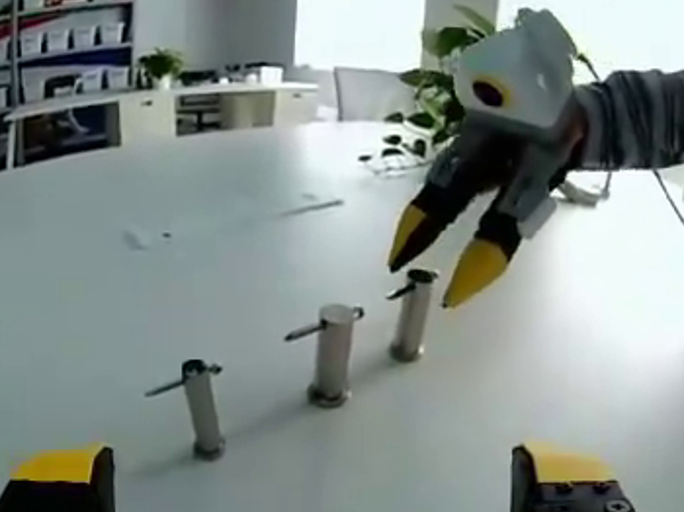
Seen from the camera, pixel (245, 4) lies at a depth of 181.9 inches.
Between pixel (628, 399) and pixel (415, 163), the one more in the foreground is pixel (628, 399).
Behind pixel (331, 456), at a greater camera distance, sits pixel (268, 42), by 166.5 inches.
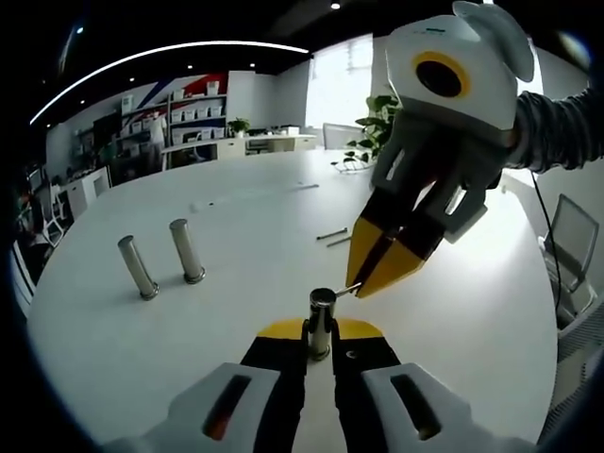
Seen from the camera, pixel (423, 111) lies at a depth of 3.6 inches.
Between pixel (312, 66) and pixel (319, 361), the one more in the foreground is pixel (319, 361).
